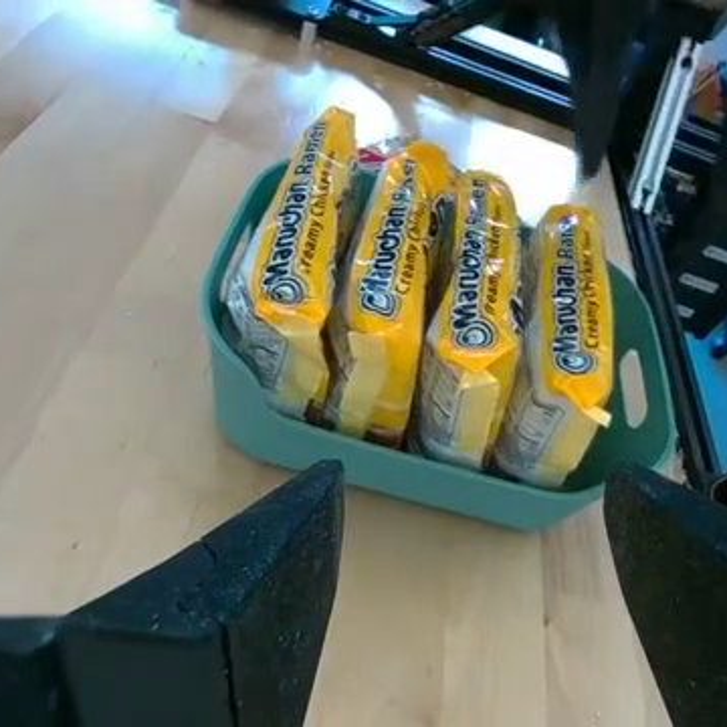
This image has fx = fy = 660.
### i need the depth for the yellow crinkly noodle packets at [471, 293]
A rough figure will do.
around 25 cm

